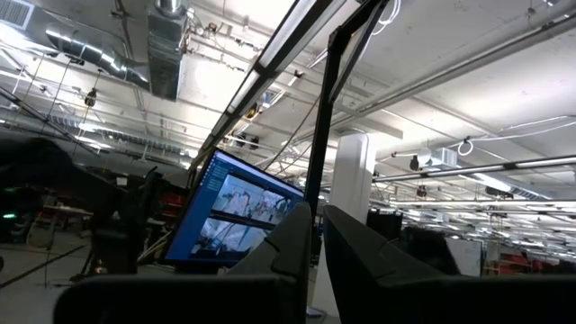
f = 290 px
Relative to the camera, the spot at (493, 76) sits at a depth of 168.1 centimetres.
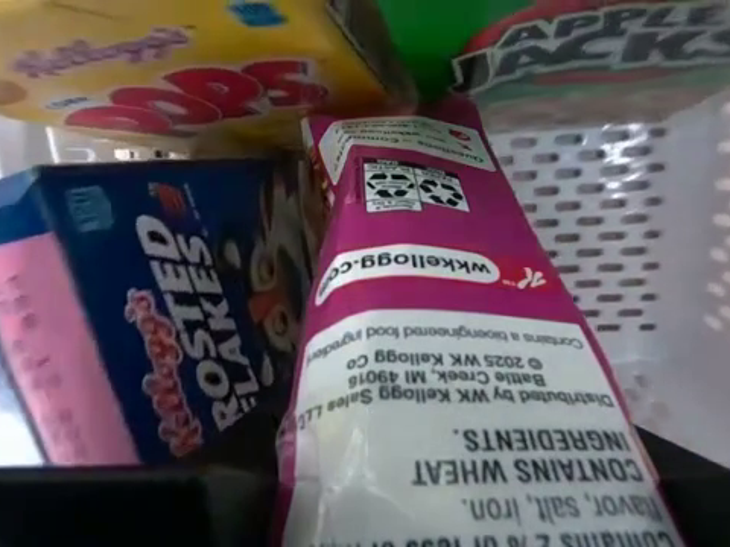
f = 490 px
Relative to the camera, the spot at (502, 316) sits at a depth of 6.7 centimetres.
